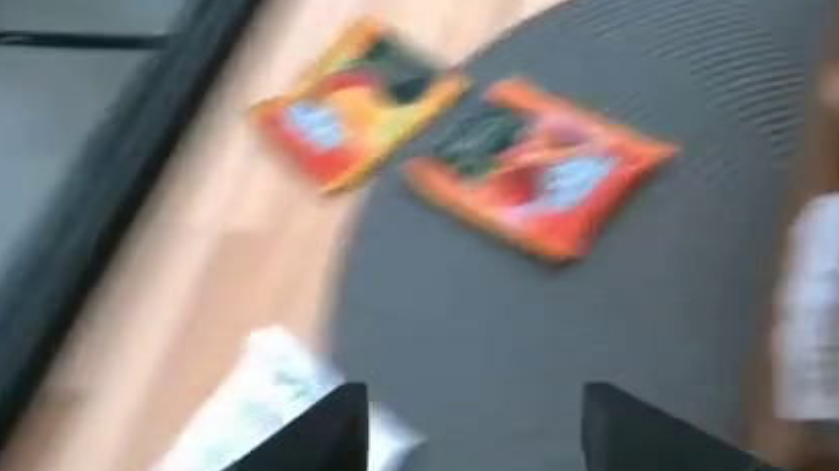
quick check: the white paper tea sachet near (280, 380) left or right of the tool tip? Left.
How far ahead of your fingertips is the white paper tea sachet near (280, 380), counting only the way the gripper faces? About 9.8 centimeters.
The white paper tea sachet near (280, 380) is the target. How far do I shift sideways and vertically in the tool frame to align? Left 5.6 centimeters and down 4.3 centimeters.
